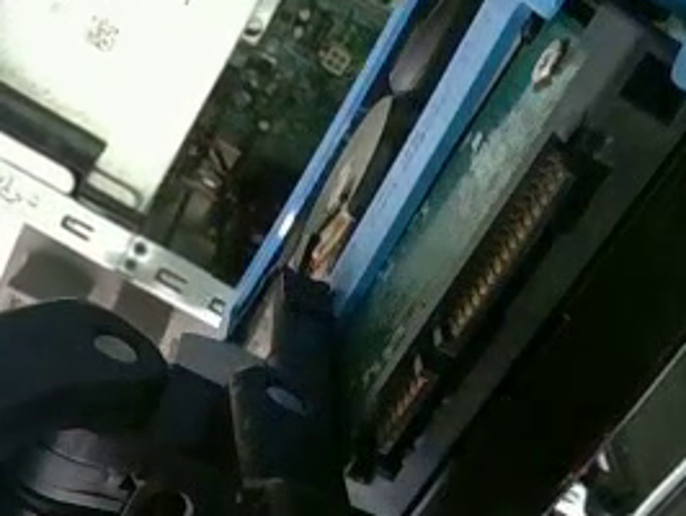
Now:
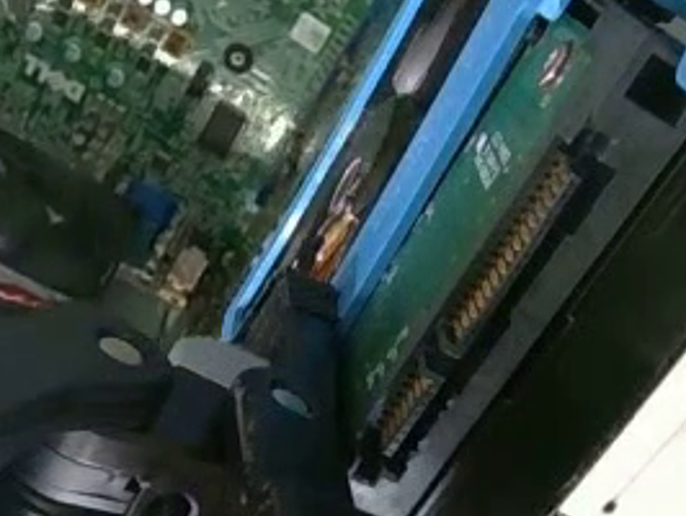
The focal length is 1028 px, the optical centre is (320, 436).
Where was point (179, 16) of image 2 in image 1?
hidden
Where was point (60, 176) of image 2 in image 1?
hidden
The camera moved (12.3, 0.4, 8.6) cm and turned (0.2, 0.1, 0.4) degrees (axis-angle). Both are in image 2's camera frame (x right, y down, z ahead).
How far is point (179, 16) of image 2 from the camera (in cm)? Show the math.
Match in image 1: hidden, so can't triangulate
Depth by eye ≈ 39.4 cm
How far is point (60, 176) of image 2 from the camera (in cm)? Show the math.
Match in image 1: hidden, so can't triangulate
Depth by eye ≈ 37.7 cm
